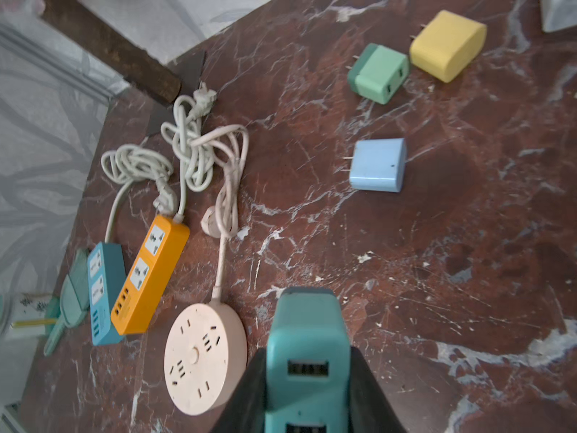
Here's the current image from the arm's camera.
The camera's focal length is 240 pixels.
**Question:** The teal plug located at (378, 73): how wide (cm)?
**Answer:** Around 5.1 cm across.

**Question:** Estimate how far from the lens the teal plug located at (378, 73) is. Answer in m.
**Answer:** 0.239 m from the camera.

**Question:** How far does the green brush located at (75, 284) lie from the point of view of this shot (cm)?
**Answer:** I'd say 47.9 cm.

